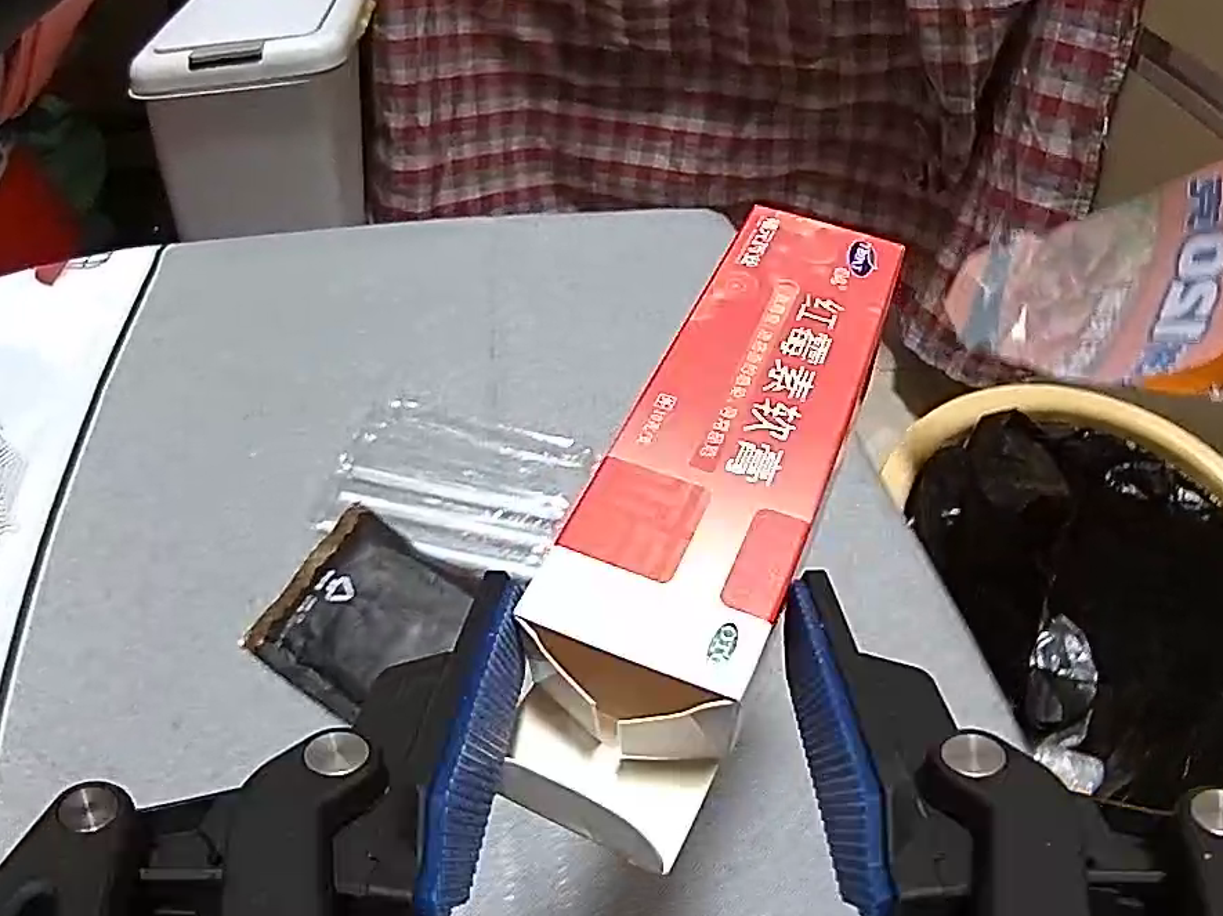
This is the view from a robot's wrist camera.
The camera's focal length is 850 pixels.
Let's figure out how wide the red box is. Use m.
0.033
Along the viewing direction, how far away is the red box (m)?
0.113
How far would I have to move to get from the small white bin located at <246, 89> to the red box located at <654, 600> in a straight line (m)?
0.641
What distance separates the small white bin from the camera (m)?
0.596
